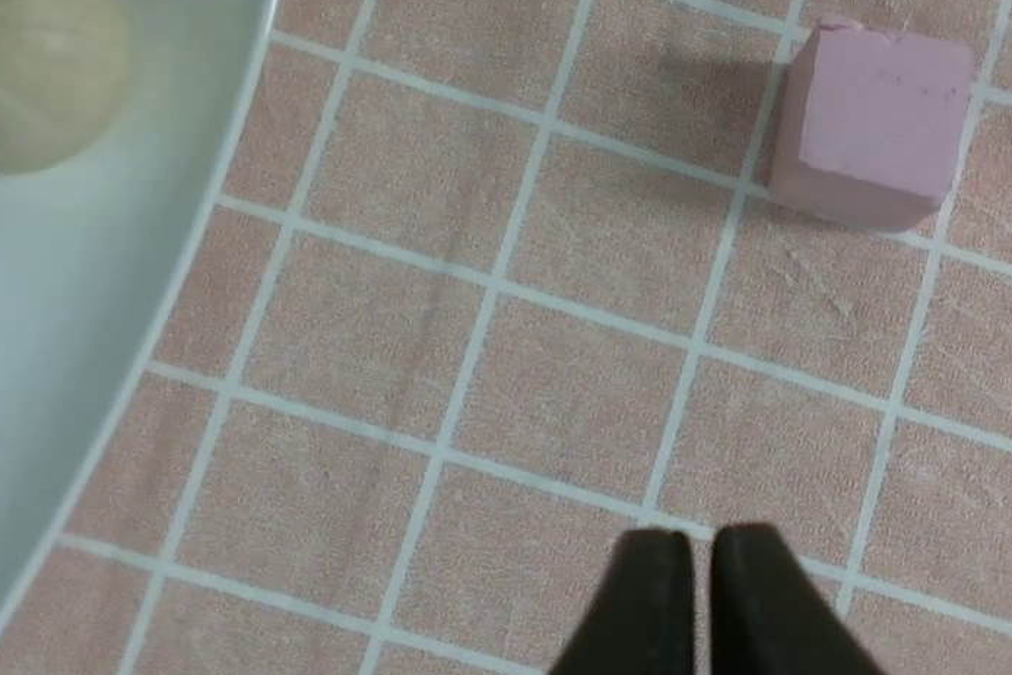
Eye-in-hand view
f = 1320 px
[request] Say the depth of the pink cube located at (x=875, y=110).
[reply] 11.1 inches
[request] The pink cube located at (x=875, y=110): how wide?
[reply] 1.5 inches
